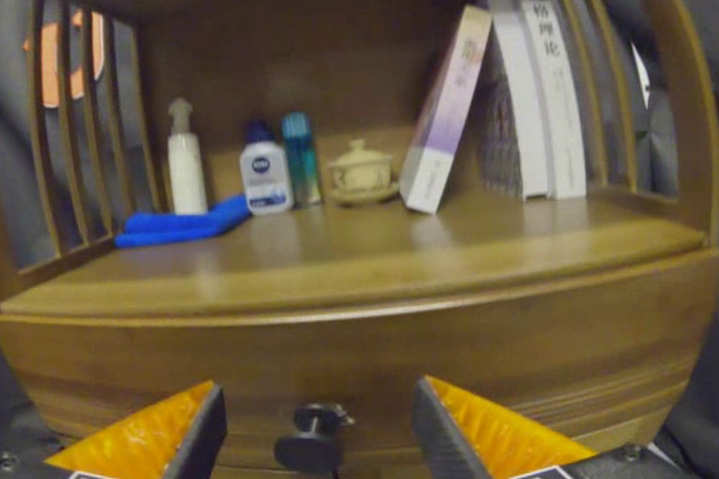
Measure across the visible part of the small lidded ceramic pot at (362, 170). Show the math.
Actual size ~ 8.5 cm
Edges: (327, 177), (391, 167)
Size in pixels = sqrt((391 - 327)**2 + (177 - 167)**2) = 65 px
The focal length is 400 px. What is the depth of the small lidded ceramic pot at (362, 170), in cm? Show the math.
Distance from the camera = focal length * actual size / size in pixels = 400 * 8.5 / 65 = 52.3 cm
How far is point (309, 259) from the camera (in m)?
0.28
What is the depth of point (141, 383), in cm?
22.5
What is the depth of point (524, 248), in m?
0.23
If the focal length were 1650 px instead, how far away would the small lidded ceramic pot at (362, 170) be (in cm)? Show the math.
Distance from the camera = focal length * actual size / size in pixels = 1650 * 8.5 / 65 = 215.8 cm
